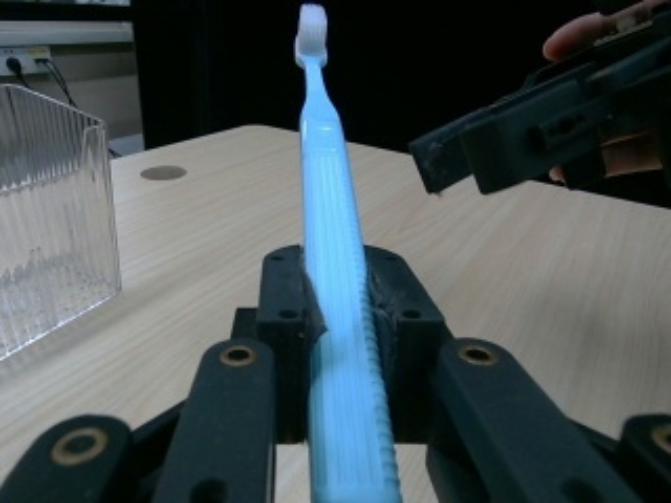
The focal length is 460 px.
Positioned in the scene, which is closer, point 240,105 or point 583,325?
point 583,325

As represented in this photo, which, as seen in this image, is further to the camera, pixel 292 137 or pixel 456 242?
pixel 292 137

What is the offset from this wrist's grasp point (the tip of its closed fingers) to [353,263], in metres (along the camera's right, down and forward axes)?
(0.004, -0.005, -0.024)

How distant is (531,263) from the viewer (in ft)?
1.169

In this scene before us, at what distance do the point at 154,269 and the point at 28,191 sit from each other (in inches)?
4.46

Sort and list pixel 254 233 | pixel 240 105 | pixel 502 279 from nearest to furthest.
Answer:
1. pixel 502 279
2. pixel 254 233
3. pixel 240 105

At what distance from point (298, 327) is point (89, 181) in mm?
206

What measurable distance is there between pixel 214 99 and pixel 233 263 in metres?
1.239

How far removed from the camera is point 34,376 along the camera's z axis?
20.8 cm

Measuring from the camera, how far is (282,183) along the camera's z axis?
0.472 meters

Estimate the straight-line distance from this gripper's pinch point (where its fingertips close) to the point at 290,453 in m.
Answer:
0.107

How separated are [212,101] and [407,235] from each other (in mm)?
1215

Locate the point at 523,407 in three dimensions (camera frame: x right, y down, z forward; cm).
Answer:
(2.4, 2.0, 6.0)

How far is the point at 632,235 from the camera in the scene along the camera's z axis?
0.420 meters

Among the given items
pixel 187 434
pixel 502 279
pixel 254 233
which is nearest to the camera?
pixel 187 434

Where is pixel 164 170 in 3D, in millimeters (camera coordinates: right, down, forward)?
(-188, -89, 484)

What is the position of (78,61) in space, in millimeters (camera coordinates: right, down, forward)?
(-915, -677, 1536)

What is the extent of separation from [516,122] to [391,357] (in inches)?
4.19

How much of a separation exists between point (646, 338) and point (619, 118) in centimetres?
18.3

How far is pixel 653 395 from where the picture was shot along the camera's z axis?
0.793ft

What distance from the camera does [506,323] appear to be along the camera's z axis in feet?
0.932

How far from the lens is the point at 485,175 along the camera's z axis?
6.08 inches

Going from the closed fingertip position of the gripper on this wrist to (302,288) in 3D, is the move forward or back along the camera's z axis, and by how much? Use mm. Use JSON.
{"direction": "back", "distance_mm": 30}

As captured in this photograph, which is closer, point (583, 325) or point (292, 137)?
point (583, 325)

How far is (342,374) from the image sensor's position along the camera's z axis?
7.1cm

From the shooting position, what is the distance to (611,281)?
343 millimetres

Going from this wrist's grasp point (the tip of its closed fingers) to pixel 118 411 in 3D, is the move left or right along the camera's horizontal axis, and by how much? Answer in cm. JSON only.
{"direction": "left", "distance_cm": 9.6}
